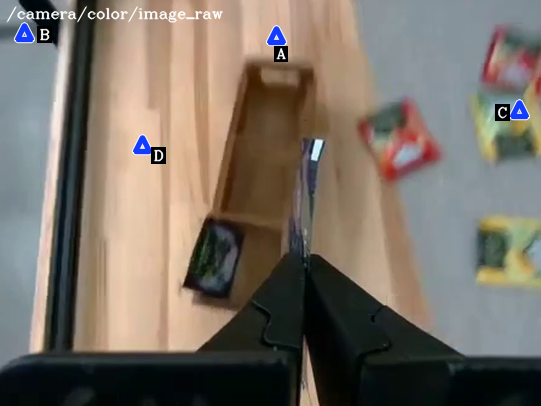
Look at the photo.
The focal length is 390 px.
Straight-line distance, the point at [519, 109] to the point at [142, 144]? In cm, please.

41.8 cm

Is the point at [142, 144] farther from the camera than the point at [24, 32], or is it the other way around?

the point at [24, 32]

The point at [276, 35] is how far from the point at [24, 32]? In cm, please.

150.4 cm

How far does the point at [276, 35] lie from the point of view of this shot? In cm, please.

47.3 cm

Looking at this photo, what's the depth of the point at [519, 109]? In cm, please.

42.2 cm

